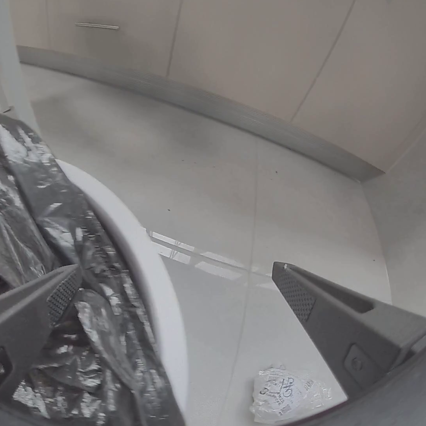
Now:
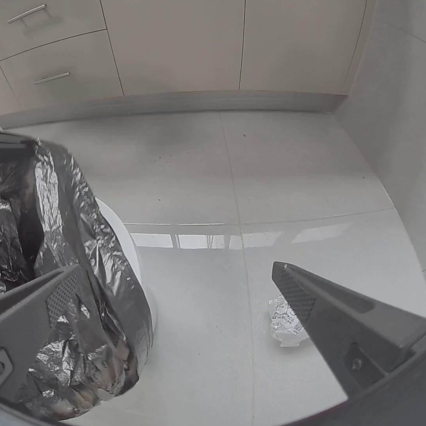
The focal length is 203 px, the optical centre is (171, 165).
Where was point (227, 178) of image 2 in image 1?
[249, 213]
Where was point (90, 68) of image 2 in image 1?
[144, 32]
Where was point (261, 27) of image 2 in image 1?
[341, 70]
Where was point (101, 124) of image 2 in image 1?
[127, 98]
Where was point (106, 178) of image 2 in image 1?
[114, 159]
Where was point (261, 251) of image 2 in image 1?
[263, 308]
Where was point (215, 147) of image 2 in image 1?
[244, 172]
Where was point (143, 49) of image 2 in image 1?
[212, 36]
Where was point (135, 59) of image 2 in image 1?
[197, 43]
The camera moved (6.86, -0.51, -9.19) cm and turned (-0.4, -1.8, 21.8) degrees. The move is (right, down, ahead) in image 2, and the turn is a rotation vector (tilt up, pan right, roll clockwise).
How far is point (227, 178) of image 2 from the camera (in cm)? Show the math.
Match in image 1: (249, 213)
Lens distortion: too large to triangulate
Depth ≈ 52.1 cm
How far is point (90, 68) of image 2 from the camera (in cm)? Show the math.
Match in image 1: (144, 32)
Lens distortion: too large to triangulate
Depth ≈ 58.7 cm
